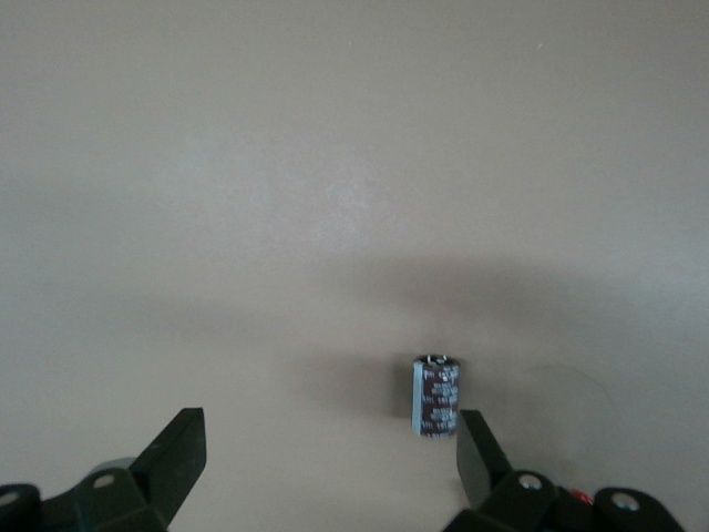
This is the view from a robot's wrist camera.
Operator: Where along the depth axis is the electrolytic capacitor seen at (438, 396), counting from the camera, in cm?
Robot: 26.9
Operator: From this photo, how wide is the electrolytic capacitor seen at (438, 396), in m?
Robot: 0.029
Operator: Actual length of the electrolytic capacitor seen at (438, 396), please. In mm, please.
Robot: 52
